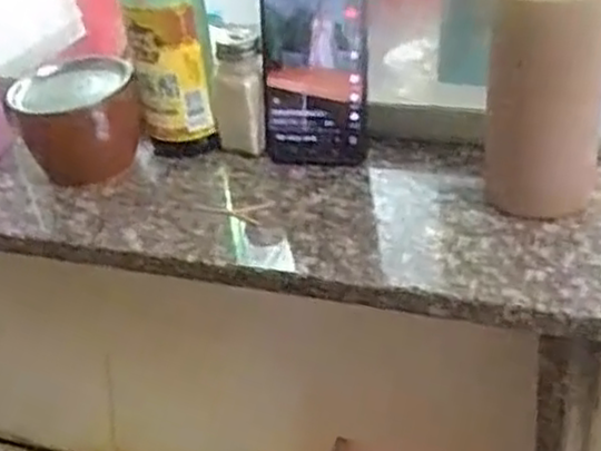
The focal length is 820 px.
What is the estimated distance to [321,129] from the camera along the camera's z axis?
0.605 m

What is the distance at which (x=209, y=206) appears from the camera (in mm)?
585

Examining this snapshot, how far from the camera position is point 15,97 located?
0.608 metres

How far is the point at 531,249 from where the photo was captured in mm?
506

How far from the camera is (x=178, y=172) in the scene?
2.070 feet

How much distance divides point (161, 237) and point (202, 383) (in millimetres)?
572

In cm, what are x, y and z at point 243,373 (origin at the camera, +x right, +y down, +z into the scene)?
(-7.5, 19.4, 107.6)

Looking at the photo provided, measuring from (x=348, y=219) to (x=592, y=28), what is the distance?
0.624ft

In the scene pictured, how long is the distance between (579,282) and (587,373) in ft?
0.693

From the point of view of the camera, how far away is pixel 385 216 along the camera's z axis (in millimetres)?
550

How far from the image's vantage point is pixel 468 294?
47.8 centimetres

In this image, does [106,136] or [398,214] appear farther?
[106,136]

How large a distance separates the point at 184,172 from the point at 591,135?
0.972 feet

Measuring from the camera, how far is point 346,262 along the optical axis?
1.680ft

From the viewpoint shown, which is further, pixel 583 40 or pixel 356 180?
pixel 356 180

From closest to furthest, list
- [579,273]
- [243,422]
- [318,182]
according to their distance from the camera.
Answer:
[579,273], [318,182], [243,422]

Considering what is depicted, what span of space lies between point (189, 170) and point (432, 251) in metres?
0.213

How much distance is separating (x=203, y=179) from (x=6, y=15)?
151.1 centimetres

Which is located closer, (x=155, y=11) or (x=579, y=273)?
(x=579, y=273)

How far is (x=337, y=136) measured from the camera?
1.975 ft

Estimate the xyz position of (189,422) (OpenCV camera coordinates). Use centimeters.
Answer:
(-14.8, 26.4, 109.8)

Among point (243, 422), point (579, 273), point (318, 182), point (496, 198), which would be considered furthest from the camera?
point (243, 422)

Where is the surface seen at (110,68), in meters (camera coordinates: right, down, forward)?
(-0.147, -0.121, 0.641)
